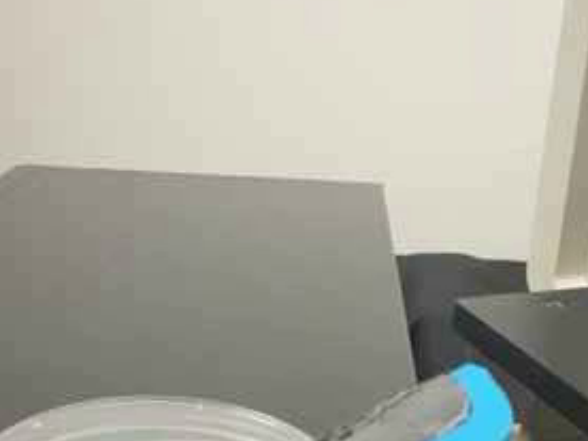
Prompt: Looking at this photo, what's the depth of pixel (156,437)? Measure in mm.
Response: Approximately 270 mm

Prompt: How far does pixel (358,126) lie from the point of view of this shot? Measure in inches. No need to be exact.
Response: Approximately 42 in

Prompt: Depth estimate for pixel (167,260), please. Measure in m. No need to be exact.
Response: Approximately 0.47 m

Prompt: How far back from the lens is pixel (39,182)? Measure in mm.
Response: Approximately 619 mm

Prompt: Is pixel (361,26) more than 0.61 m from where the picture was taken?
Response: Yes

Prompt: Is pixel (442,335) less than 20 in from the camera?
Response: No

